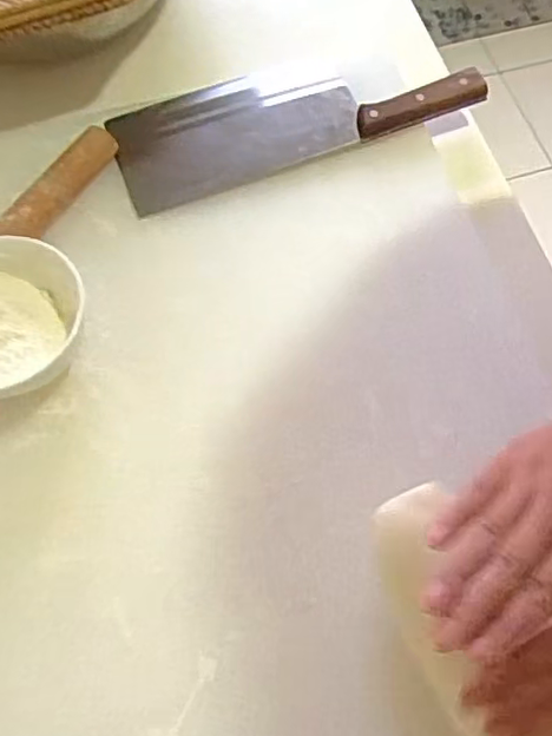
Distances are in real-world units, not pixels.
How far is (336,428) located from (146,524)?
0.472 ft

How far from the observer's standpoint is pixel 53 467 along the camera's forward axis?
1.652 feet

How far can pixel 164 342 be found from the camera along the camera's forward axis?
533 millimetres

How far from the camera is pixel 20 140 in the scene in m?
0.60

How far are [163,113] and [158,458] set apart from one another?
295 millimetres

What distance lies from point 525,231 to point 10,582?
0.46 m

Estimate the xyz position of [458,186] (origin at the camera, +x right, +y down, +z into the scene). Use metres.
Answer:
(0.157, -0.156, 0.578)

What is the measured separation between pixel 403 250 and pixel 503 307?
90mm

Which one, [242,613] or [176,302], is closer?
[242,613]

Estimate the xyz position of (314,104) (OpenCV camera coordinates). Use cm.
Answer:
(3.5, -22.9, 59.0)

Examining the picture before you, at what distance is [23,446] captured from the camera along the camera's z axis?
1.665 feet

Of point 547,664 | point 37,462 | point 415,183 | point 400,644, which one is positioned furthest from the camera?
point 415,183

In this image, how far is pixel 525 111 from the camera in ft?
5.12

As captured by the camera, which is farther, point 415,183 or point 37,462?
point 415,183

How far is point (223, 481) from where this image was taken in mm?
494

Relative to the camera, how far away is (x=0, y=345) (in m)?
0.49

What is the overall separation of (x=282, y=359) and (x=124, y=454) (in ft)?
0.43

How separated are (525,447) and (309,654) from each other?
19.2cm

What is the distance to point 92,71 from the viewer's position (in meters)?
0.71

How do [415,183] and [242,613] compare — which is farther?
[415,183]

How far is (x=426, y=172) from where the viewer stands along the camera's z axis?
582mm

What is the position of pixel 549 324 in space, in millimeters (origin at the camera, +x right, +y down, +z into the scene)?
(207, -34, 512)

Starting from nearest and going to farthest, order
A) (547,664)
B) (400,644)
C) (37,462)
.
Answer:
(547,664)
(400,644)
(37,462)
